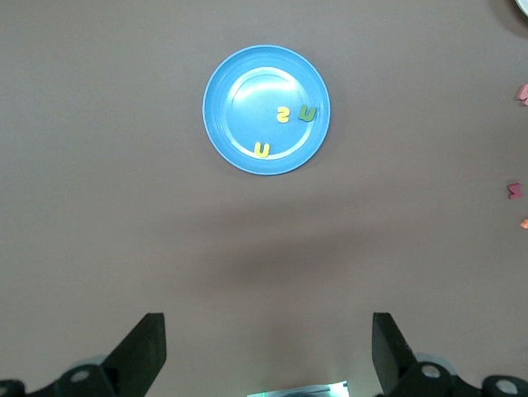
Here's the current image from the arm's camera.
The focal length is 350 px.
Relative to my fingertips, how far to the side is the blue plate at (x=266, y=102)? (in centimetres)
Best guess: 3.2 cm to the left.
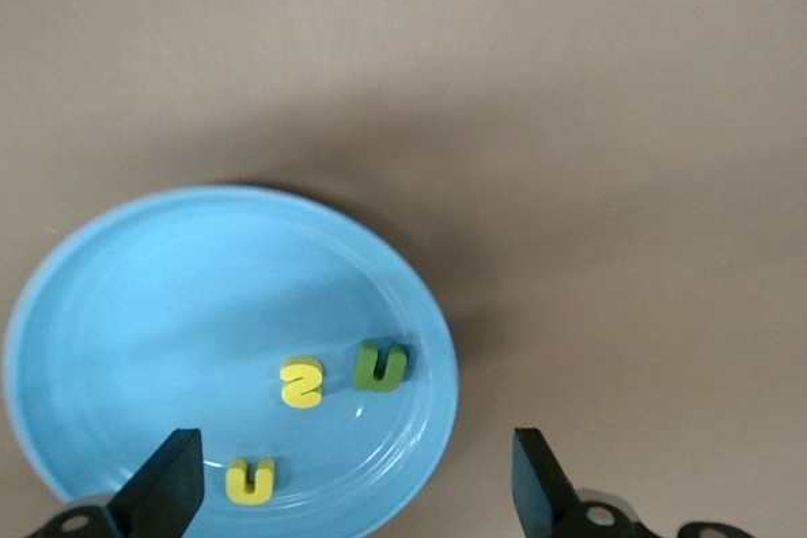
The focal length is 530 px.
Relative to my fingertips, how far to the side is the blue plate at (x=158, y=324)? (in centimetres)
Best guess: 9.8 cm to the left.
